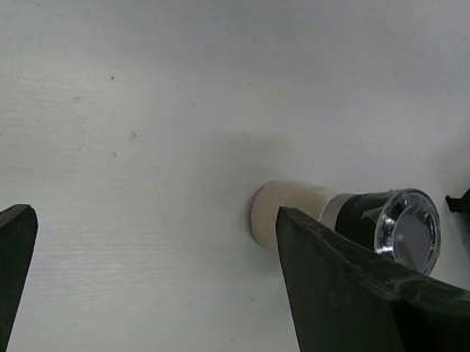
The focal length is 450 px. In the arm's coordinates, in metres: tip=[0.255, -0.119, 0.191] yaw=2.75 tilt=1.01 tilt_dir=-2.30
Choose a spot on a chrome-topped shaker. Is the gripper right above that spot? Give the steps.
Chrome-topped shaker: at (348, 218)
Going straight down, the gripper lands at: (44, 198)
Error right in the picture ≈ 0.172 m
Error up in the picture ≈ -0.012 m
Picture right, in the arm's axes = (cos(yaw), sin(yaw)) = (cos(2.75), sin(2.75)) = (-0.924, 0.382)
Picture up, in the arm's axes = (-sin(yaw), cos(yaw)) = (-0.382, -0.924)
Move = error right · picture right + error up · picture up = 0.172 · (-0.924, 0.382) + (-0.012) · (-0.382, -0.924) = (-0.154, 0.077) m
Target = tip + move = (0.255, -0.119) + (-0.154, 0.077) = (0.101, -0.042) m
Distance to move = √((-0.154)² + 0.077²) = 0.172 m
Lined up (within 0.02 m)? 0.172 ≥ 0.02, so no
